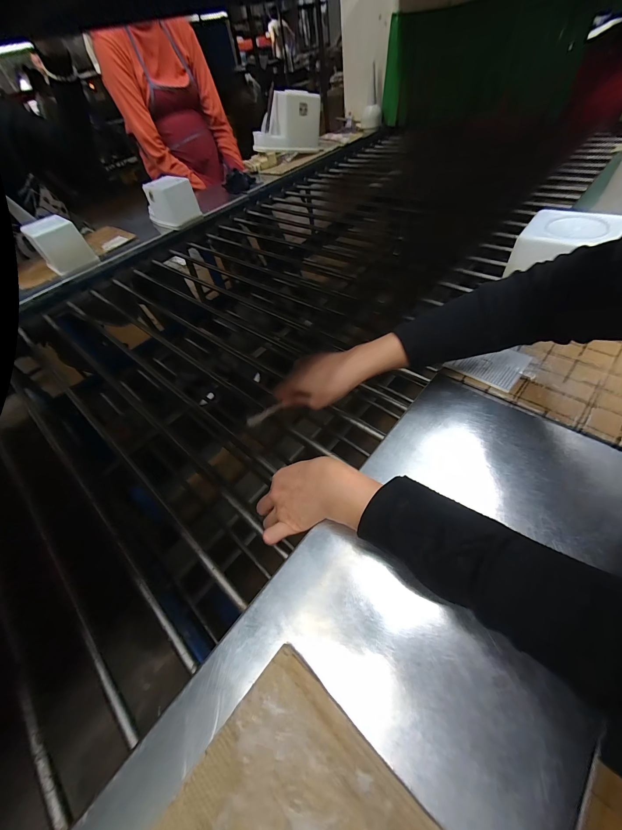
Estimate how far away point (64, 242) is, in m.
0.711
